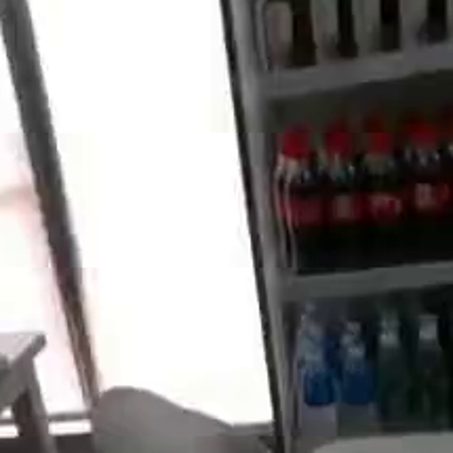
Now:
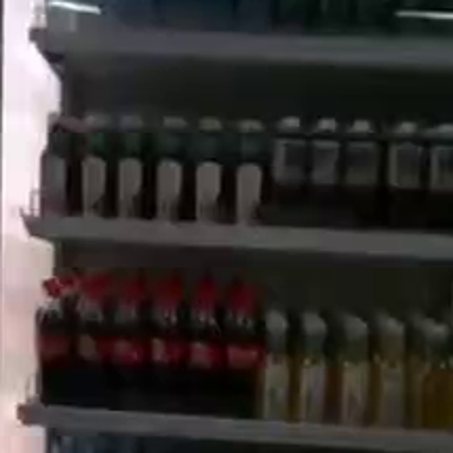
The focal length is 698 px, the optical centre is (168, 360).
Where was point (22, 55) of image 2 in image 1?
out of view
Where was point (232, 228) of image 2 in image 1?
out of view
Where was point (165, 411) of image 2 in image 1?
[438, 260]
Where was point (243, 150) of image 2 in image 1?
out of view
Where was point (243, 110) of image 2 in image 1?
out of view
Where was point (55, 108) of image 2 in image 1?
out of view
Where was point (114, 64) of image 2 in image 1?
out of view
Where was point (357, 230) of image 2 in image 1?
out of view
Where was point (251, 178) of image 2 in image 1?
out of view
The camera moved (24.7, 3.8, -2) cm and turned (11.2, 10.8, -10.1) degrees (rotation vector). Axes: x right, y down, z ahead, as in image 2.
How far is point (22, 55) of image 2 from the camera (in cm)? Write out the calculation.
Match in image 1: out of view, so can't triangulate
Estimated depth ~ 140.1 cm
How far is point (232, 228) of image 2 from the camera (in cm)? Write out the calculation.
Match in image 1: out of view, so can't triangulate
Estimated depth ~ 127.7 cm
